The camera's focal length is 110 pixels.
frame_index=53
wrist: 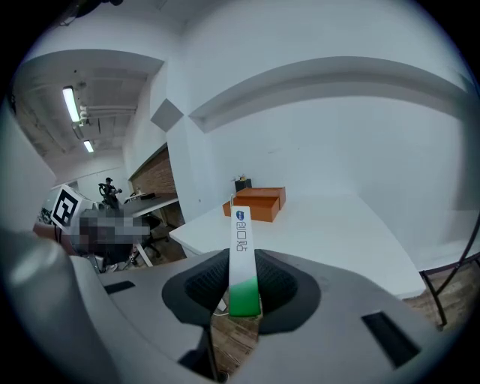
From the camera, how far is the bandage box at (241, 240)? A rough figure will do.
104 millimeters

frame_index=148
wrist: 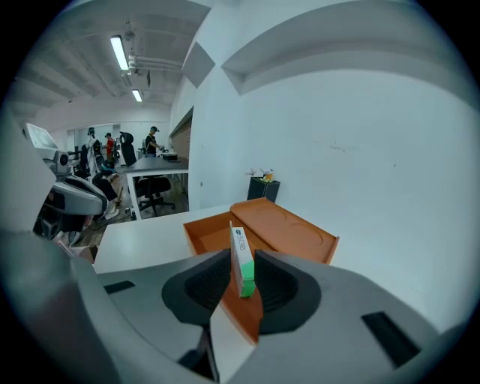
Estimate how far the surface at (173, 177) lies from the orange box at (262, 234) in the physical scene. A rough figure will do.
3784 millimeters

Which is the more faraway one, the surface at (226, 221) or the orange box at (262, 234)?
The surface at (226, 221)

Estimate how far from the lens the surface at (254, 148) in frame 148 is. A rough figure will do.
575 millimeters

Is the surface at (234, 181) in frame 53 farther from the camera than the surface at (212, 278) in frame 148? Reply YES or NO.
YES

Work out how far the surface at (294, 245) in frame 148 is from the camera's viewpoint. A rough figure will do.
199 millimeters

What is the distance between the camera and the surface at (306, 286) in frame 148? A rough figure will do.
41 millimeters

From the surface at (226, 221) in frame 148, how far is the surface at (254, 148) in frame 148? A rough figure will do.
430 millimeters

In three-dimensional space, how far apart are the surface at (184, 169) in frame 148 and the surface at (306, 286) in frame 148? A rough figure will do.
1486 millimeters

